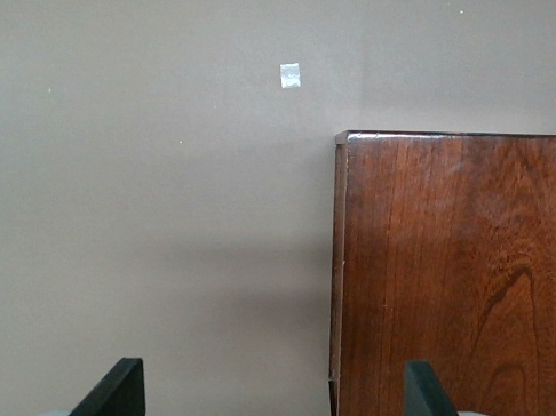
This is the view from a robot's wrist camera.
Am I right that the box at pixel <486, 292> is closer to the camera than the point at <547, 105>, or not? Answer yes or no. Yes
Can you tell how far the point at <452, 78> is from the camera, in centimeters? 54.9 cm
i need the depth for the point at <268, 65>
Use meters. 0.563 m
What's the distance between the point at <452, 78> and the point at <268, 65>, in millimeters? 235 mm
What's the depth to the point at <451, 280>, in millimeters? 375 mm
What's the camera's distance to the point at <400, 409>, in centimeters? 39.3 cm
